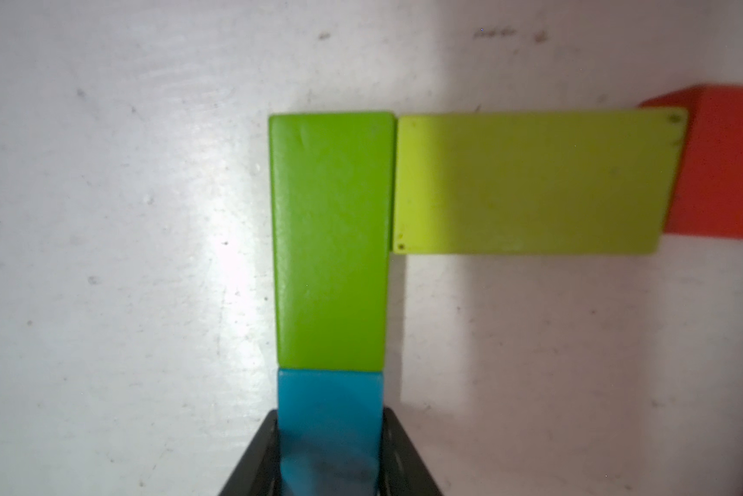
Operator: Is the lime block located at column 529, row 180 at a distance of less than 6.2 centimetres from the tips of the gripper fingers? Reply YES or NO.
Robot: NO
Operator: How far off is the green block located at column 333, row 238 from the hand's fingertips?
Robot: about 6.0 centimetres
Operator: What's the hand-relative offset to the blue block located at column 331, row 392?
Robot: left by 0.2 centimetres / up by 2.3 centimetres / back by 0.7 centimetres
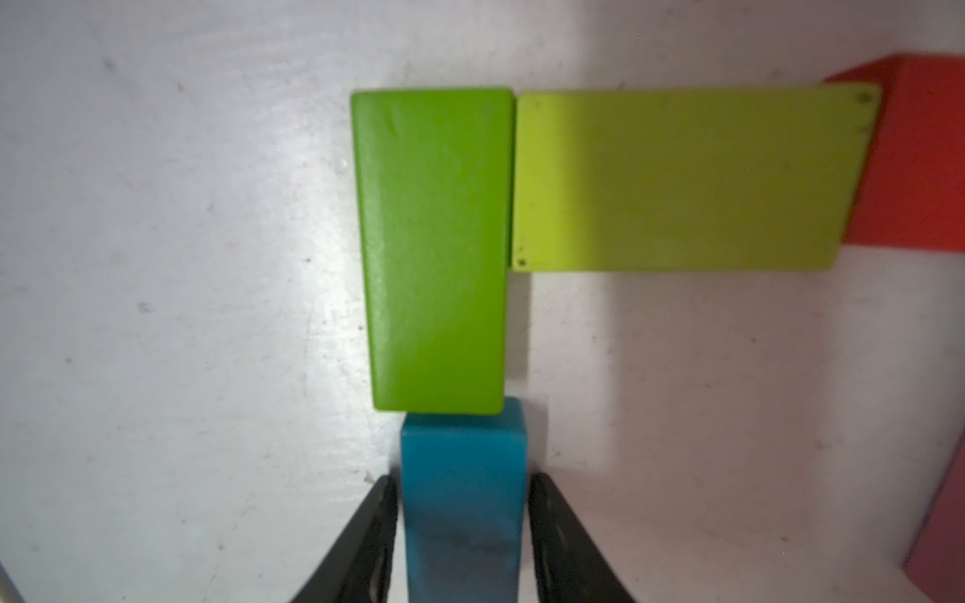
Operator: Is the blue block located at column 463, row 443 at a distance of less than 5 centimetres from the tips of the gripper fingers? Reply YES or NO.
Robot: YES
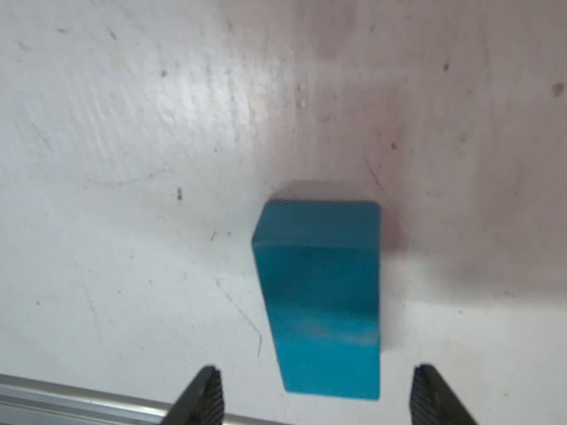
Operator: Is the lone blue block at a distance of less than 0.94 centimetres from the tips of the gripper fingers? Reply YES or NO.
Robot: NO
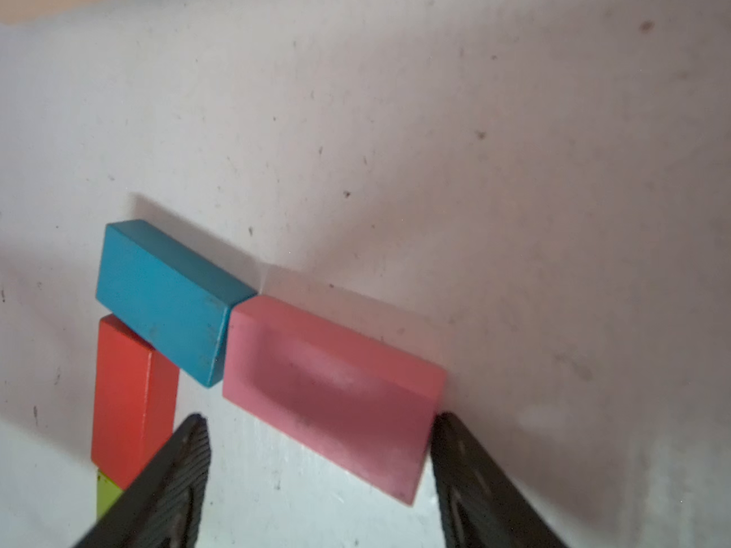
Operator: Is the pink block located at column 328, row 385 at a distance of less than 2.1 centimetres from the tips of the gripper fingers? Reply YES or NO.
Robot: YES
